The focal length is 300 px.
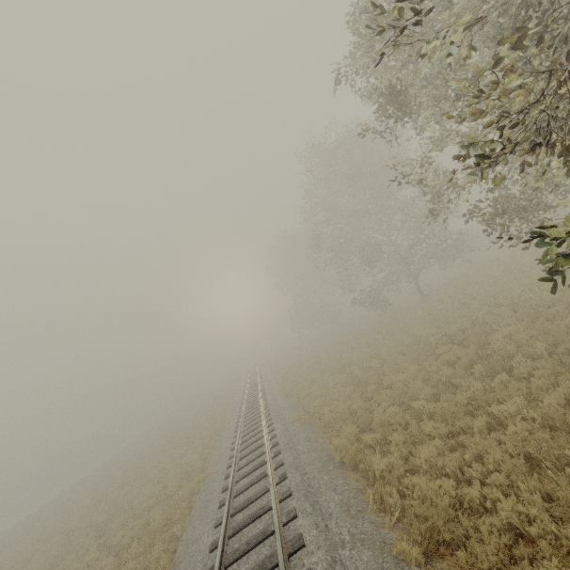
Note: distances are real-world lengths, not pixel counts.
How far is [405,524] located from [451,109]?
8496 millimetres

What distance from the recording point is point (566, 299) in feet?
36.2

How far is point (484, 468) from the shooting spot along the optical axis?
6208 millimetres

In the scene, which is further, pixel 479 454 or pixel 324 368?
pixel 324 368

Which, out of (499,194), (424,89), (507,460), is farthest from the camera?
(424,89)

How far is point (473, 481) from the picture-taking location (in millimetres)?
6146

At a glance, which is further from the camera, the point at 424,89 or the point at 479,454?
the point at 424,89

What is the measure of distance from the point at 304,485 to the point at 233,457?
5.86 meters

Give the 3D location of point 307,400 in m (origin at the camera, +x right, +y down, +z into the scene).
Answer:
(1.30, 6.70, 17.60)

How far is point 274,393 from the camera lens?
24238 mm

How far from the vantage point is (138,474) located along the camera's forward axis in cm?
2315

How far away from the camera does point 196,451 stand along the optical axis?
20.9 m

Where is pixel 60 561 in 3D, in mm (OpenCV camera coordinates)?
(-11388, 14025, 15565)

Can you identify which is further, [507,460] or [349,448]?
[349,448]

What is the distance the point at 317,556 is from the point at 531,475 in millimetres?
4396

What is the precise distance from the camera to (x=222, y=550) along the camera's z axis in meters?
7.51

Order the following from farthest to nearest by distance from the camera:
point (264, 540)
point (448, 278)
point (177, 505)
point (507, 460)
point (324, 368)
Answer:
point (448, 278)
point (324, 368)
point (177, 505)
point (264, 540)
point (507, 460)

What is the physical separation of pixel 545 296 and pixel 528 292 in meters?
1.30

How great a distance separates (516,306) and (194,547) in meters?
15.4

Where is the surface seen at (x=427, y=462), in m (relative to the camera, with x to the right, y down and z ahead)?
(3.32, 4.12, 7.05)
